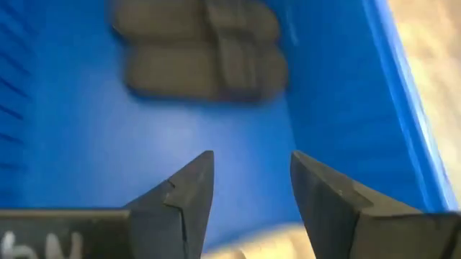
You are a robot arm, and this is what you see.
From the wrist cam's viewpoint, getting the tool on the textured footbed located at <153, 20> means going up.
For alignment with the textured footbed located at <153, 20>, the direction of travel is left.
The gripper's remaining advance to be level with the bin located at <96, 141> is 20.4 cm.
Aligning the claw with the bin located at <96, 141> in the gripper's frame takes 19.9 cm left and 7.7 cm down.
